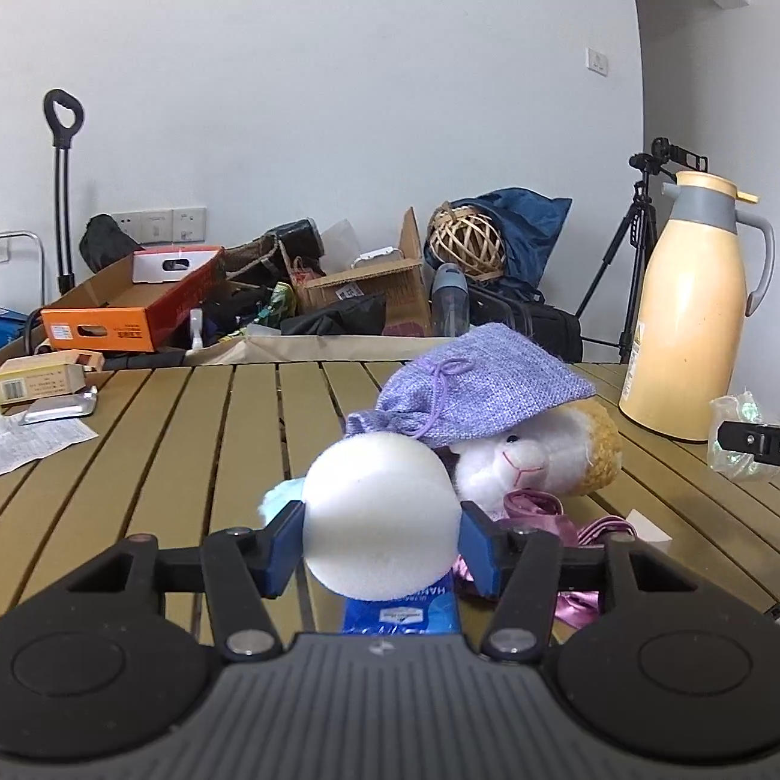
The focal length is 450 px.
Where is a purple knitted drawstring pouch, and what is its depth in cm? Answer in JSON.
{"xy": [483, 384], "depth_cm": 22.4}
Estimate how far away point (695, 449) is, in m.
0.420
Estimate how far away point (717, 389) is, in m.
0.416
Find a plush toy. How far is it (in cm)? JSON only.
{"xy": [531, 459], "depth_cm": 21.7}
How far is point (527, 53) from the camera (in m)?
1.017
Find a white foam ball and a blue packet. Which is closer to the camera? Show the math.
White foam ball: pixel (381, 516), depth: about 13.4 cm
Blue packet: pixel (405, 609), depth: about 19.1 cm
Comparison: 13.4 < 19.1
Answer: white foam ball
